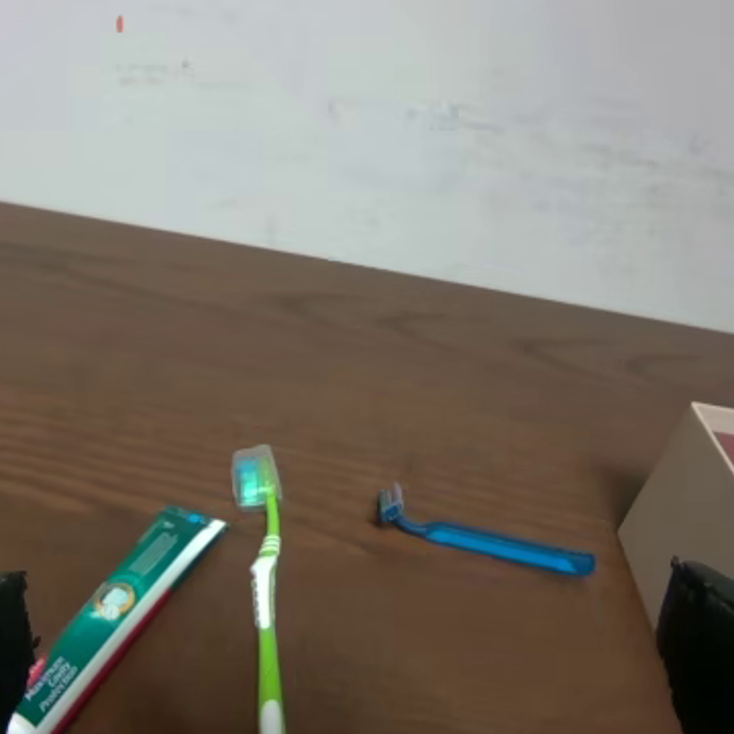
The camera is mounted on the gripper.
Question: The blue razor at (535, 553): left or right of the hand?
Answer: Right.

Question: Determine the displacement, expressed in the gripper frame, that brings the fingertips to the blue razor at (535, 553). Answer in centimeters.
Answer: Right 10.1cm; down 15.7cm; forward 18.6cm.

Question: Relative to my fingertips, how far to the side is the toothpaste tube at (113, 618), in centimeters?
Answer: Left 8.3cm.

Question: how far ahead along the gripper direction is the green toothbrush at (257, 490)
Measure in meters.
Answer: 0.201m.

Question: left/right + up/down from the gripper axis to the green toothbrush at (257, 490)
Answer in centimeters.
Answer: Left 3.8cm; down 12.9cm.

